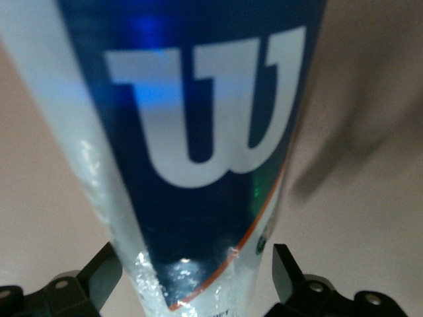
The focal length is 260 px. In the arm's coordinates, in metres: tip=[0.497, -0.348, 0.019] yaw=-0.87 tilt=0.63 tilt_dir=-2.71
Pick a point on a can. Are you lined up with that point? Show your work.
Can: at (199, 132)
Going straight down, the gripper lands at: (206, 221)
Error right in the image ≈ 0.003 m
Error up in the image ≈ 0.087 m
Image right, in the arm's axes = (cos(yaw), sin(yaw)) = (cos(-0.87), sin(-0.87)) = (0.645, -0.764)
Image up, in the arm's axes = (-sin(yaw), cos(yaw)) = (0.764, 0.645)
Move = error right * image right + error up * image up = 0.003 * (0.645, -0.764) + 0.087 * (0.764, 0.645) = (0.068, 0.054) m
New position = tip + move = (0.497, -0.348) + (0.068, 0.054) = (0.565, -0.294) m
Distance to move = sqrt(0.068^2 + 0.054^2) = 0.087 m
Lined up (within 0.02 m)? 0.087 >= 0.02, so no
